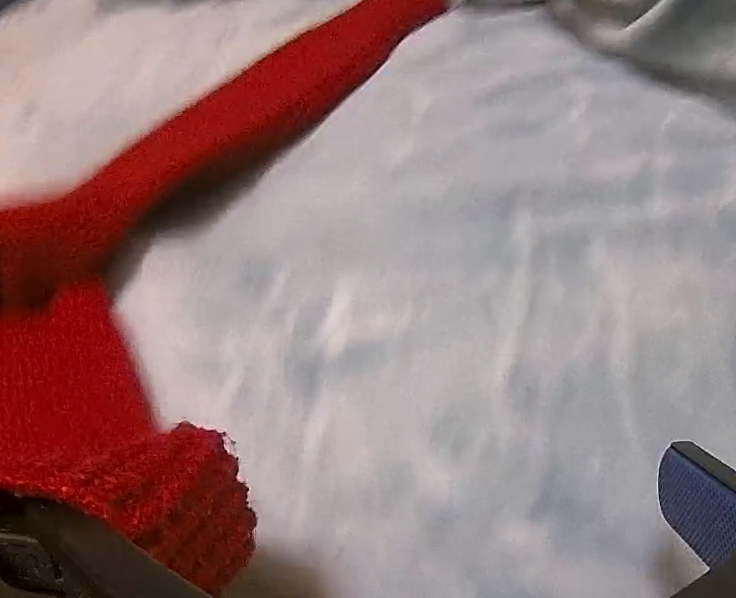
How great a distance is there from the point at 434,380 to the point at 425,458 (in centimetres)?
3.2

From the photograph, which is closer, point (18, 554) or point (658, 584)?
point (18, 554)

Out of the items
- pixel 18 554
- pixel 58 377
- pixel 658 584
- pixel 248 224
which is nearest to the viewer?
pixel 18 554

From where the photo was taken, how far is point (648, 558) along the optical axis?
0.174 metres

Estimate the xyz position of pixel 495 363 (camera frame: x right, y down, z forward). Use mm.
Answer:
(44, 23, 241)

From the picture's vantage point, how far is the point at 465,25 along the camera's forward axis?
45.0 centimetres

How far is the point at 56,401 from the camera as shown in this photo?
0.281 m

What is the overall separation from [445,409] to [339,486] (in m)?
0.044

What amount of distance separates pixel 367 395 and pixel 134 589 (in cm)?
17.9

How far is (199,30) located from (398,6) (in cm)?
24.1

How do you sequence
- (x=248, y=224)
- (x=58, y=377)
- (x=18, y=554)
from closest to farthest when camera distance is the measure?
(x=18, y=554), (x=58, y=377), (x=248, y=224)

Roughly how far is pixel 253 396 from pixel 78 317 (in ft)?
0.375

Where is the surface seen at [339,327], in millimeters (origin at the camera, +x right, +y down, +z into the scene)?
(-11, 11, 276)

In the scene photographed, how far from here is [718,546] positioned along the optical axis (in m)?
0.102

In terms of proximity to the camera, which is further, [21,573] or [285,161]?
[285,161]

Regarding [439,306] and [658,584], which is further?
[439,306]

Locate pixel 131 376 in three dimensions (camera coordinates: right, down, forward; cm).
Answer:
(-10.1, 3.3, 28.3)

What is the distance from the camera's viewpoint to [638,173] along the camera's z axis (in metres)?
0.290

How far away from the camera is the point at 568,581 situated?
6.97 inches

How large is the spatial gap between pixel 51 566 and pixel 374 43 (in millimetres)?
418

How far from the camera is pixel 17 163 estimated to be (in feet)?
1.710

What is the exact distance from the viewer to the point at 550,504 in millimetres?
196

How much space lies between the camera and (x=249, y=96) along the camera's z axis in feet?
1.336
